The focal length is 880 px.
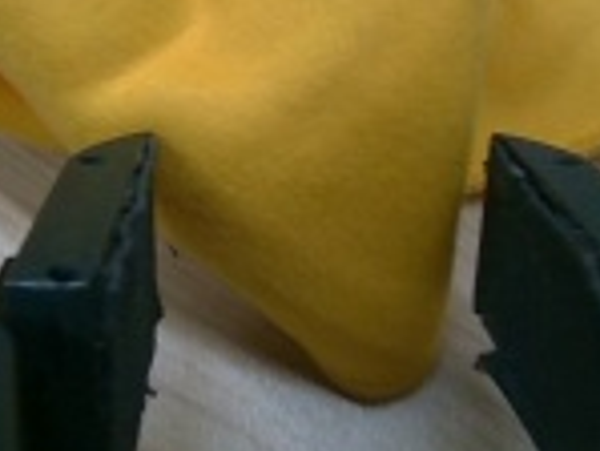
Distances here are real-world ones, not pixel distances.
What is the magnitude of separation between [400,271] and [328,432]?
0.112ft

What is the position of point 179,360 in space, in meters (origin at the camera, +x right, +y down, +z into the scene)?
(-0.017, 0.018, 0.122)

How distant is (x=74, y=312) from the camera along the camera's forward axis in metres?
0.067

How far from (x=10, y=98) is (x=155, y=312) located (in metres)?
0.054

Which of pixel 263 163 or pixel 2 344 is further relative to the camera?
pixel 263 163

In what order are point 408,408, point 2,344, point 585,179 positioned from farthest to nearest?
point 408,408
point 585,179
point 2,344

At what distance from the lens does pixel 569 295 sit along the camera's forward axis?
79mm

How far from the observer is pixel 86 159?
0.286 feet

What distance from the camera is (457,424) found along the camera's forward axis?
11.8cm

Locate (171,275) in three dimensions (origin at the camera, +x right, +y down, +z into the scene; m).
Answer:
(-0.019, 0.007, 0.127)

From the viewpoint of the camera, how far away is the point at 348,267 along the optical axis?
98 millimetres

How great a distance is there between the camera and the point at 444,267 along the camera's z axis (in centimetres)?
9.4

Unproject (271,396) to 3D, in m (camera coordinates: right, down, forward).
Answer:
(-0.004, 0.023, 0.119)

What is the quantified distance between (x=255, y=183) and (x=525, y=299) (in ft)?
0.106

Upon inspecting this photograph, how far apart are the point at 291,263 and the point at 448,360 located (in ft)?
0.100

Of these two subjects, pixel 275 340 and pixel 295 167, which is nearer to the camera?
pixel 295 167

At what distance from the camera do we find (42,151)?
0.449ft

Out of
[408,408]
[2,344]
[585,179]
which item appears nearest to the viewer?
[2,344]

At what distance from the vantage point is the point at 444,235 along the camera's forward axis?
9.1 cm

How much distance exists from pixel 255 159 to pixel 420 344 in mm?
31

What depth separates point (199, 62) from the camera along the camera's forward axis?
0.097 metres

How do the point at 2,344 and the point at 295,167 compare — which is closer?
the point at 2,344
